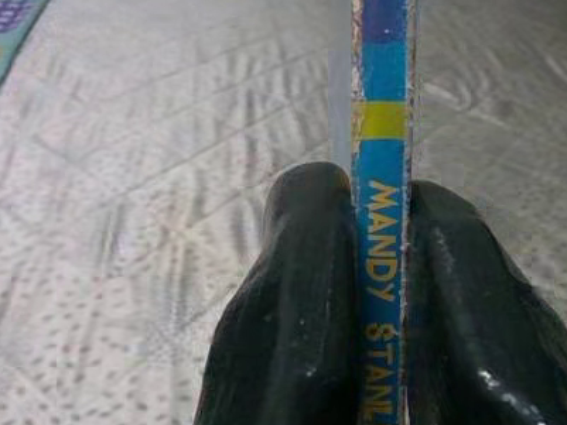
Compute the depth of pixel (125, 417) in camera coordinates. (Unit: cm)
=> It's 48.5 centimetres away.
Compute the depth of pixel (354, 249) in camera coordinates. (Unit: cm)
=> It's 7.7 centimetres away.
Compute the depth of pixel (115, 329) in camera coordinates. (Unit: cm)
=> It's 54.6 centimetres away.
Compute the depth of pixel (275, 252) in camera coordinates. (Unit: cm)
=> It's 7.6 centimetres away.
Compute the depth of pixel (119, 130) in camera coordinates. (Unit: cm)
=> It's 78.0 centimetres away.
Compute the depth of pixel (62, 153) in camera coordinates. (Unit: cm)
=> It's 73.8 centimetres away.
